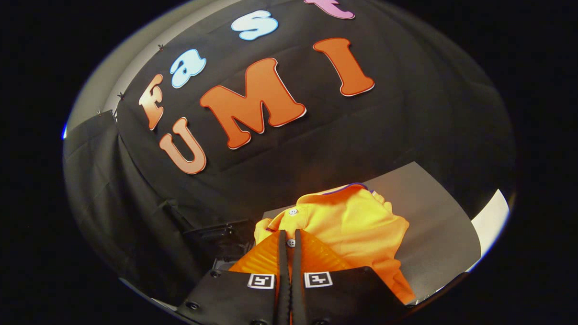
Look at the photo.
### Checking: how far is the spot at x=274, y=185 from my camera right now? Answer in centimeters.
Maybe 73.3 cm.

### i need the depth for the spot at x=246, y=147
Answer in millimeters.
Looks like 650 mm.

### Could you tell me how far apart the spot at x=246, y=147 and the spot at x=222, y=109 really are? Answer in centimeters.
About 21.5 cm apart.

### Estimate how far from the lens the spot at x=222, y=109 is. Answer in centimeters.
The depth is 56.9 cm.

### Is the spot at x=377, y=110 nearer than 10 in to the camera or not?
No.

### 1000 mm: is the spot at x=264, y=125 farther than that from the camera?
No.

